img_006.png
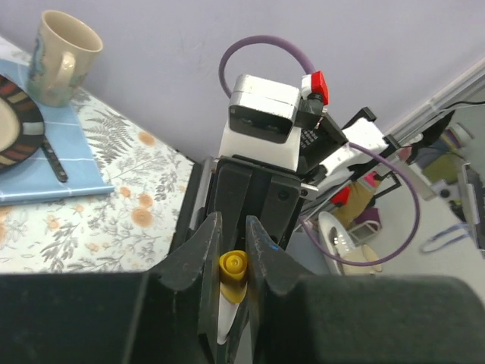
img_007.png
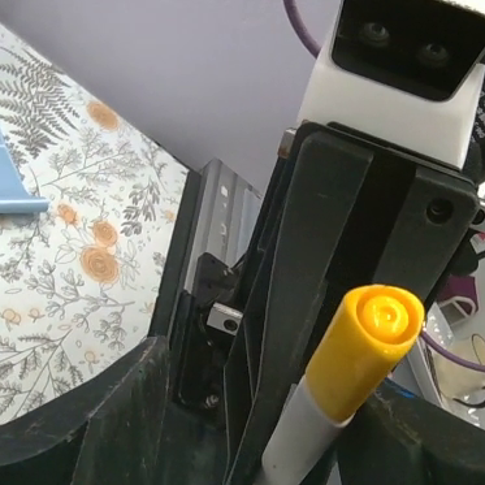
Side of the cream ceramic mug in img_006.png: left.
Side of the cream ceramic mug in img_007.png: right.
